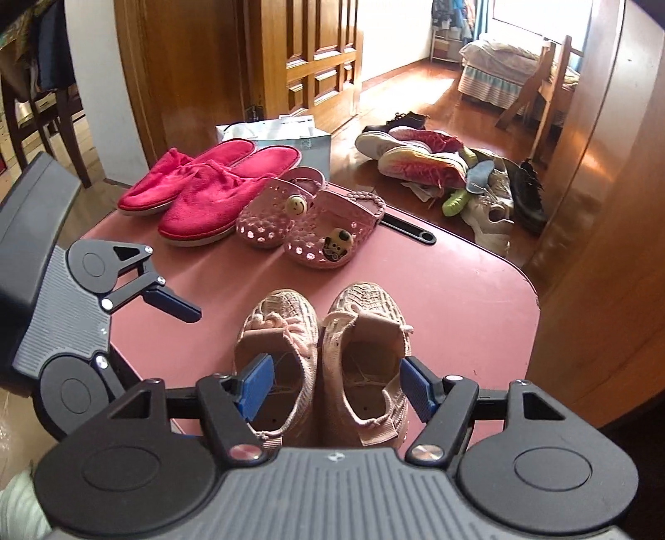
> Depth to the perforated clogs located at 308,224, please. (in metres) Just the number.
0.316
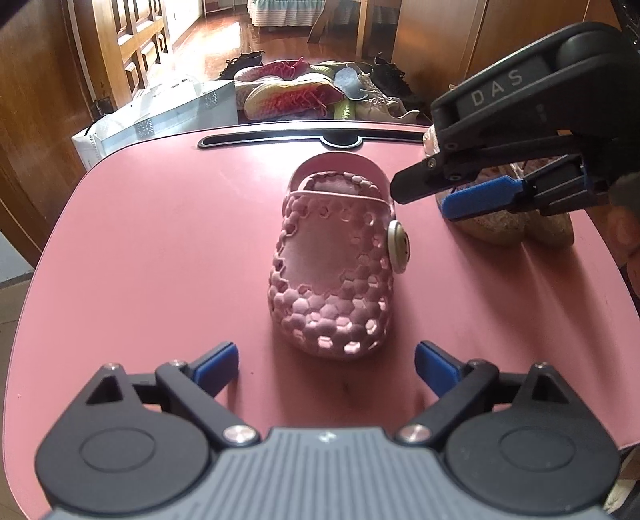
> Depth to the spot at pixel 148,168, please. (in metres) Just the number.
0.250
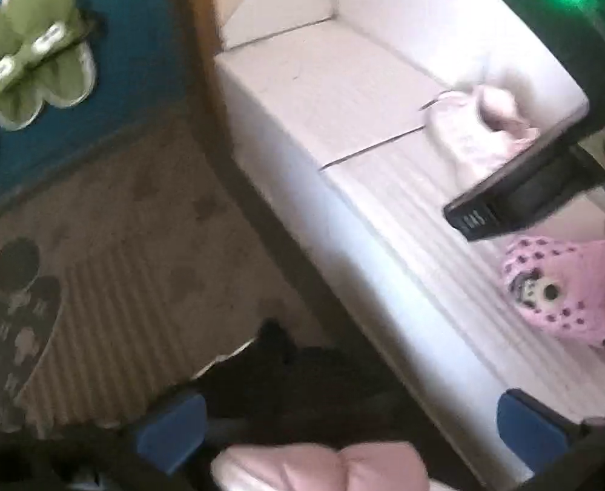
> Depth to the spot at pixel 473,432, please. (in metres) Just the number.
0.345
